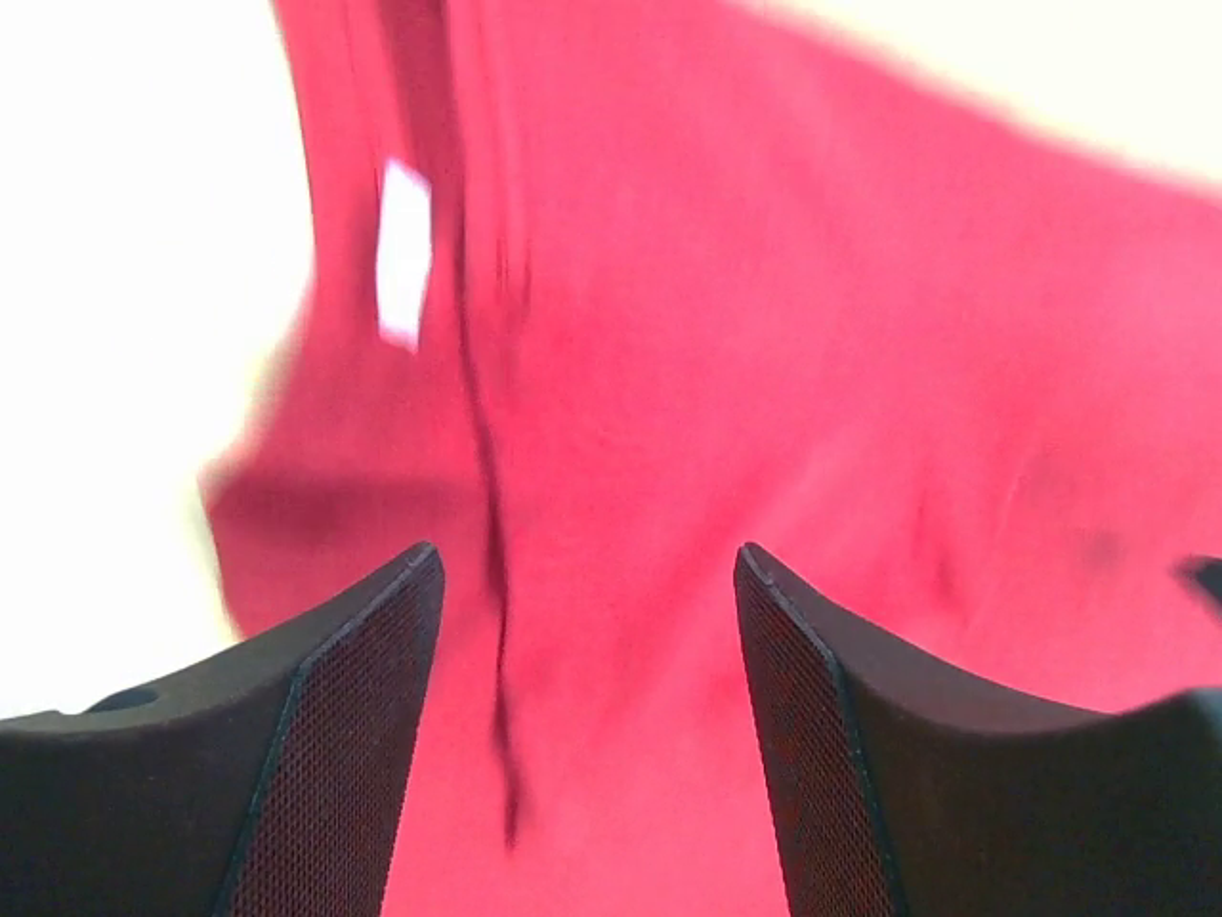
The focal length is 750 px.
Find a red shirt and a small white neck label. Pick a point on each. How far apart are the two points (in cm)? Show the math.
Red shirt: at (760, 295), depth ≈ 23.8 cm
Small white neck label: at (405, 228), depth ≈ 19.4 cm
Gap in the image plane ≈ 10.1 cm
Depth gap = 23.8 - 19.4 = 4.4 cm
Total distance = √(gap in the image plane² + depth gap²) = √(10.1² + 4.4²) = 11.0 cm
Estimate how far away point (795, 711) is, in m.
0.101
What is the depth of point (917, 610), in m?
0.290
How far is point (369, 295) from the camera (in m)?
0.191
